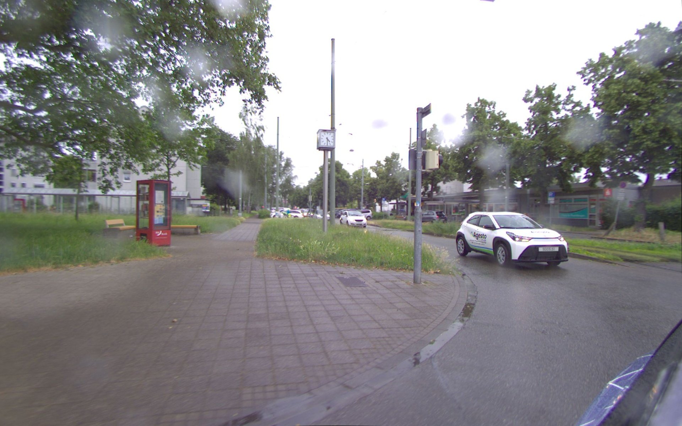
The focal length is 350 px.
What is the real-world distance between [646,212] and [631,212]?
6.73 meters

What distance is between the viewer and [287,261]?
31.3ft

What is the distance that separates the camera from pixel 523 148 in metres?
27.7

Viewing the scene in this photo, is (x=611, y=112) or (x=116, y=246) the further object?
(x=611, y=112)

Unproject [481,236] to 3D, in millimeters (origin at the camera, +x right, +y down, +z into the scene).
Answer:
(4602, 827, 11160)

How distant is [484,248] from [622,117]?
16840 millimetres

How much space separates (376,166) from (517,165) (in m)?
41.3

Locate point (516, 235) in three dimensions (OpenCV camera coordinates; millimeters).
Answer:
(4898, 709, 9594)

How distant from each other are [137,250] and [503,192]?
1349 inches

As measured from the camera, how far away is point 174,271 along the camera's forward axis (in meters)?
7.84

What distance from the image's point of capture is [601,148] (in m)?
21.6

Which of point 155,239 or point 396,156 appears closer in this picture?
point 155,239

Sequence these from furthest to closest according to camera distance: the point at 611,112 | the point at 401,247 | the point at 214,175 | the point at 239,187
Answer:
the point at 214,175 > the point at 239,187 > the point at 611,112 > the point at 401,247

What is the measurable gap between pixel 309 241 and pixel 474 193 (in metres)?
40.5

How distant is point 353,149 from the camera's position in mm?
42631

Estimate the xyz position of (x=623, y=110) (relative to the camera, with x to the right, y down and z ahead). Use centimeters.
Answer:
(1829, -601, 2247)

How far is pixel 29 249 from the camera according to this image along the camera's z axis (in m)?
9.25

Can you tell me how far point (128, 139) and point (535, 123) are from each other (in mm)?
29599

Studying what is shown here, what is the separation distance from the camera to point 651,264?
32.2 ft

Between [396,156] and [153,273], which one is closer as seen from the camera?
[153,273]

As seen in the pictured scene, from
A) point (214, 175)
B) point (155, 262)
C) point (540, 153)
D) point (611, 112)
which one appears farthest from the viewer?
point (214, 175)

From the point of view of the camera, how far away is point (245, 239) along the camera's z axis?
53.9ft

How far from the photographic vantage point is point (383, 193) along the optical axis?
61.7 m
